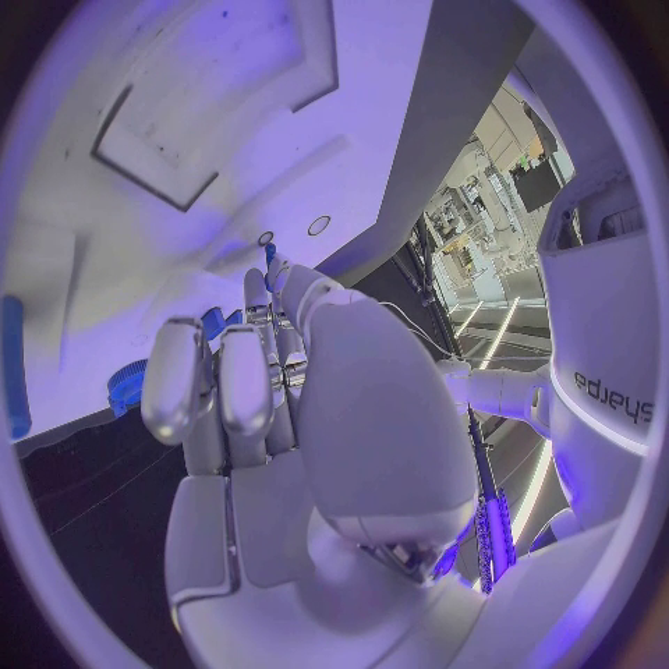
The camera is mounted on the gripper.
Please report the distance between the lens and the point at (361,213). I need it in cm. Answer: about 19.9 cm
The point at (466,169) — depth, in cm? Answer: about 154.6 cm
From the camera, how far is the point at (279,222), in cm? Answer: about 12.1 cm
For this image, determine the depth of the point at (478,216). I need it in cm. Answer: about 226.7 cm
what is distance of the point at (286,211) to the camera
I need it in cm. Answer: about 11.6 cm
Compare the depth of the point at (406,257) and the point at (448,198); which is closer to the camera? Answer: the point at (406,257)
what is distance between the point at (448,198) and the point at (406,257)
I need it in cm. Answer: about 280.6 cm
